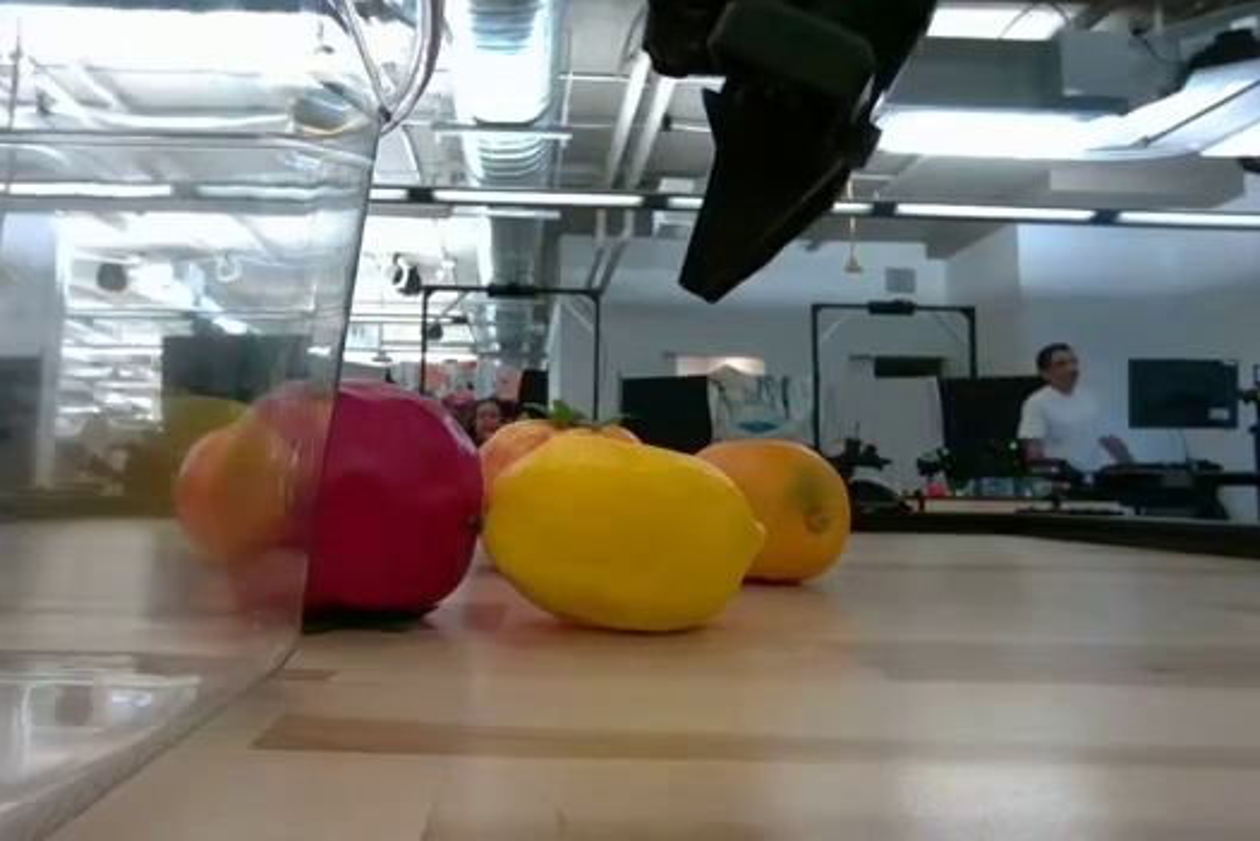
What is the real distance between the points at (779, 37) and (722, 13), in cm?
2.2
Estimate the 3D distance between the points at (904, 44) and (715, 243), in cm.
11.1
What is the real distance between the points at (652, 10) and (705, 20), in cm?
2.5
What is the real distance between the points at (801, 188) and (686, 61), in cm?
10.8
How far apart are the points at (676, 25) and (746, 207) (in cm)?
9.1
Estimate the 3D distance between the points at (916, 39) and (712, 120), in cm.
10.1
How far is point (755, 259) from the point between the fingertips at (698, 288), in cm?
4.2
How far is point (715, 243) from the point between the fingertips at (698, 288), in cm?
4.3
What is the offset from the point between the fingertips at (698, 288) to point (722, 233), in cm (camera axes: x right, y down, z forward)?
0.1, -1.6, -4.4
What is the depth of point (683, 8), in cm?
32.5
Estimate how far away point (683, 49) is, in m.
0.354
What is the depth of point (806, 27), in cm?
25.9
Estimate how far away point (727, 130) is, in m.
0.311
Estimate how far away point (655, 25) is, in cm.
34.3
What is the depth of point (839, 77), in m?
0.257
